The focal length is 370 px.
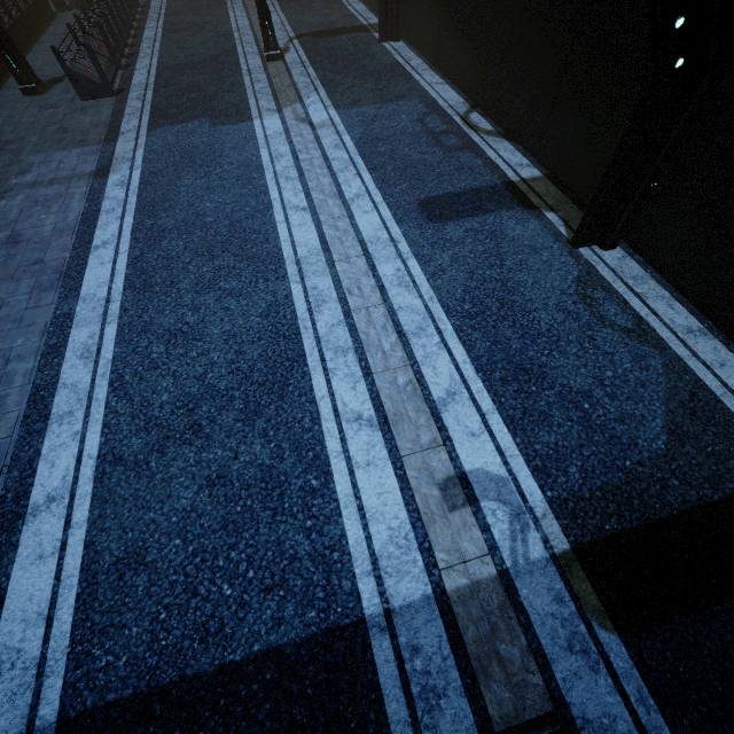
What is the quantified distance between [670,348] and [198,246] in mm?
7942

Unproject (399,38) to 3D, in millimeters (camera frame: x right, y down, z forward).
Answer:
(1163, -11688, 13055)

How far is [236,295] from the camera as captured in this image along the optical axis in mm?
6145

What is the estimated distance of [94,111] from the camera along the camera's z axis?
10641 millimetres

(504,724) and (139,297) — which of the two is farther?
(139,297)

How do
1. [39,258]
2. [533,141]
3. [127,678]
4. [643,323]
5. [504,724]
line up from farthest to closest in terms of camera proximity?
[533,141], [39,258], [643,323], [127,678], [504,724]

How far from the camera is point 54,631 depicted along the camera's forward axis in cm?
359

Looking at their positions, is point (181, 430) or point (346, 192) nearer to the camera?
point (181, 430)

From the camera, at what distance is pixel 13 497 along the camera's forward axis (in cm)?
436

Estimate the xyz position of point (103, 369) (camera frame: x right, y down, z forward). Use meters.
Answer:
(-3.85, 0.04, 5.37)

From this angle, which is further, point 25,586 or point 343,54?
point 343,54

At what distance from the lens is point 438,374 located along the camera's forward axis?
511 cm

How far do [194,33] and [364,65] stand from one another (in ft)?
26.5

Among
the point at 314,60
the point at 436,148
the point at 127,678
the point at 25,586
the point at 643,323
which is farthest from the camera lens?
the point at 314,60

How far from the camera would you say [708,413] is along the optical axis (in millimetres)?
4633

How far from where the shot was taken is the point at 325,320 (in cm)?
575

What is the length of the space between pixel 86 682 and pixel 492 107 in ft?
41.1

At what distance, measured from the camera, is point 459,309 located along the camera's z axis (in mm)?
5785

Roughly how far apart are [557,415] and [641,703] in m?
2.74

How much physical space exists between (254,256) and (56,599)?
5.41 m

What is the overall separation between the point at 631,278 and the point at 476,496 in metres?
4.64

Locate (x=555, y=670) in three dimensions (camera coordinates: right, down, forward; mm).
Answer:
(1703, 2738, 3312)

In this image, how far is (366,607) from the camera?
3.61 meters
